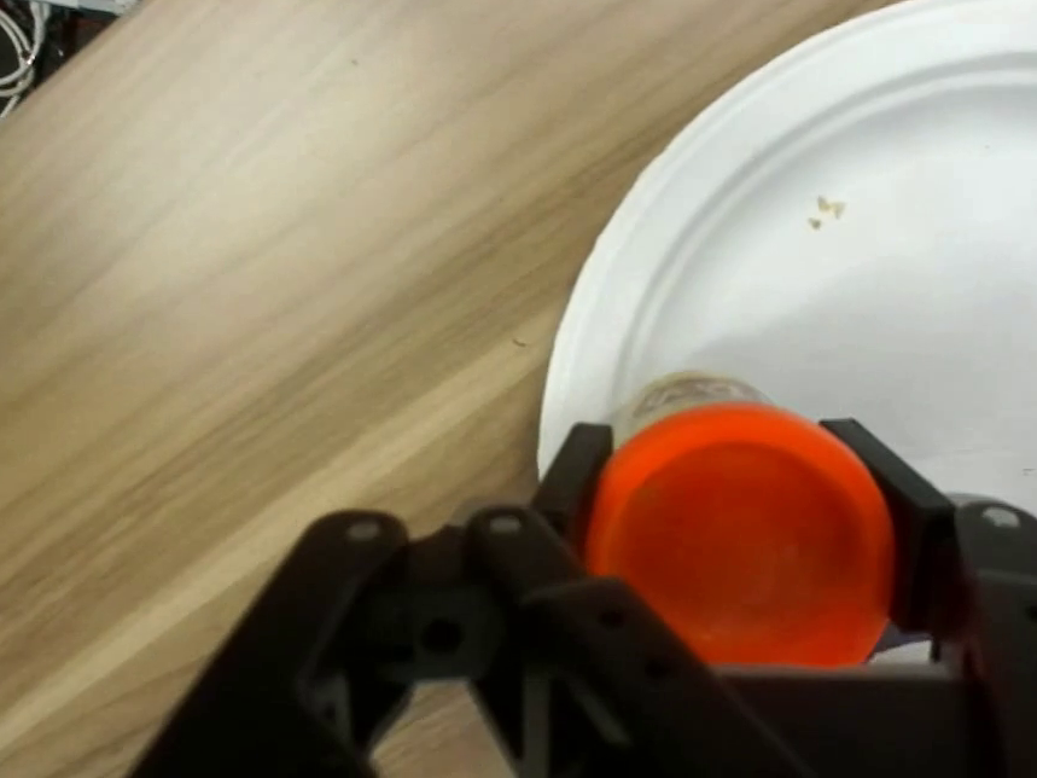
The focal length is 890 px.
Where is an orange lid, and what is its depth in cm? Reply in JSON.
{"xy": [741, 538], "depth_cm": 15.0}
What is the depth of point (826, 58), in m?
0.20
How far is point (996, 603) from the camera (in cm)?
9.8
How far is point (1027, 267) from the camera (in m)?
0.22
